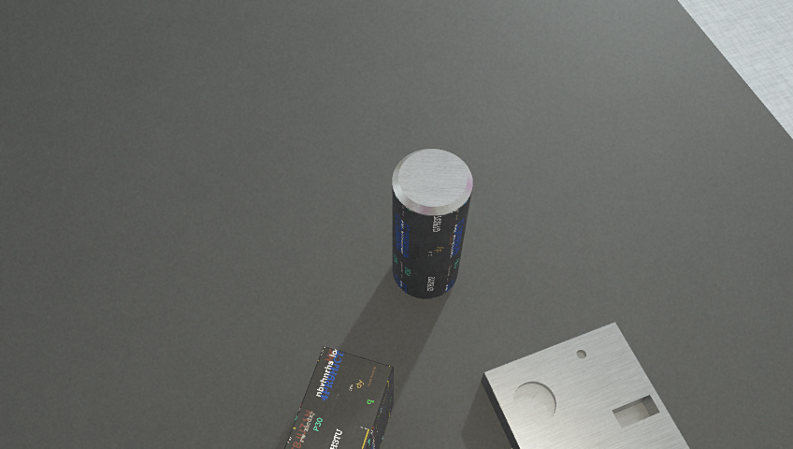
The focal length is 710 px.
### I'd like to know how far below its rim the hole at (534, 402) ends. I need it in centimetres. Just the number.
0.5

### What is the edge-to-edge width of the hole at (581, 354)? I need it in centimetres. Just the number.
0.7

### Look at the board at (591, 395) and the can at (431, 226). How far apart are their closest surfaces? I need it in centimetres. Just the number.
7.3

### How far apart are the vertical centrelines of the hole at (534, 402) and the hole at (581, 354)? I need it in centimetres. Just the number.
5.2

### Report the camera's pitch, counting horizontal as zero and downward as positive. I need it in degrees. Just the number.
59

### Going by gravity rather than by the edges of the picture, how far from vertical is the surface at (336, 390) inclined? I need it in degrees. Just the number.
90

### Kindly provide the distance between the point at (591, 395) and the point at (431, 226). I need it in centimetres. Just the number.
17.1

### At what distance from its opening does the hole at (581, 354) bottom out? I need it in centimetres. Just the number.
0.5

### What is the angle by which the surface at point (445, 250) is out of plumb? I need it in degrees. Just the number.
0

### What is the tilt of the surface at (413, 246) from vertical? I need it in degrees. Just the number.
0

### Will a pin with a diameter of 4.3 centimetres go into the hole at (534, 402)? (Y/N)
N.

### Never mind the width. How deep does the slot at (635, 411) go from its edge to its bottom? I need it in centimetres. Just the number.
1.8

